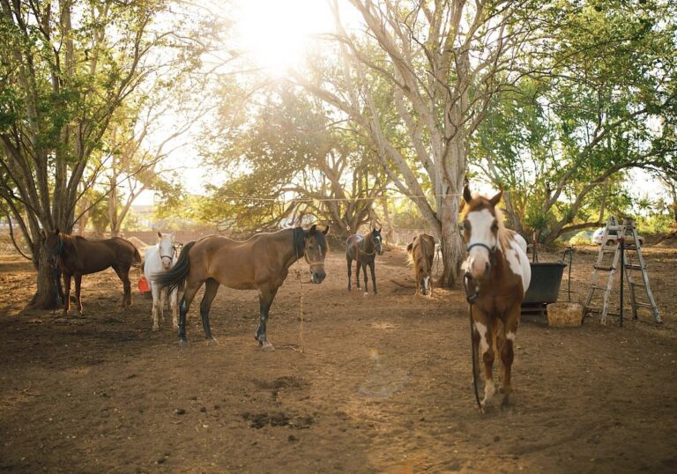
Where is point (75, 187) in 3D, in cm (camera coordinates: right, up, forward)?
(-644, 122, 1200)

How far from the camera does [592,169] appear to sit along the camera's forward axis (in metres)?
22.0

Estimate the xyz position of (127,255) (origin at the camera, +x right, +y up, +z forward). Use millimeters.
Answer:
(-5026, -430, 11664)

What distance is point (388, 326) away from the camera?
920cm

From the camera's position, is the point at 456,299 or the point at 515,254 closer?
the point at 515,254

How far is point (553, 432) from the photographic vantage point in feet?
13.9

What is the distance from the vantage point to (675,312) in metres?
9.72

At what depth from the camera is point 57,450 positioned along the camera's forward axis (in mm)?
4129

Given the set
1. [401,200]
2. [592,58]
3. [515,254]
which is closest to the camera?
[515,254]

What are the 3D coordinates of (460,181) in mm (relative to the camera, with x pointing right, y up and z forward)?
(3257, 1470, 13070)

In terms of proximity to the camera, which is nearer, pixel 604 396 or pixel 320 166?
pixel 604 396

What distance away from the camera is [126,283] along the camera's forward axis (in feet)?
37.4

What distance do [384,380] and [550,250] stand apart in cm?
2272

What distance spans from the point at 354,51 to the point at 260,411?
901 centimetres

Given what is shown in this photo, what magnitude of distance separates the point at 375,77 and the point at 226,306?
46.1 ft

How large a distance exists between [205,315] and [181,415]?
10.7 ft

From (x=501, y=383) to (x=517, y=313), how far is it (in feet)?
3.14

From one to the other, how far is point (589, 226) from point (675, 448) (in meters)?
24.9

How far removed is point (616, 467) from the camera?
3.57 m

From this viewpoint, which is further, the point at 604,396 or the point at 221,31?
the point at 221,31

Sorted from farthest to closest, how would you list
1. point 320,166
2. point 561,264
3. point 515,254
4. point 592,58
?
point 320,166, point 592,58, point 561,264, point 515,254

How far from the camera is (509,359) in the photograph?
504cm

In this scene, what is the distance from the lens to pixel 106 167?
18.6m
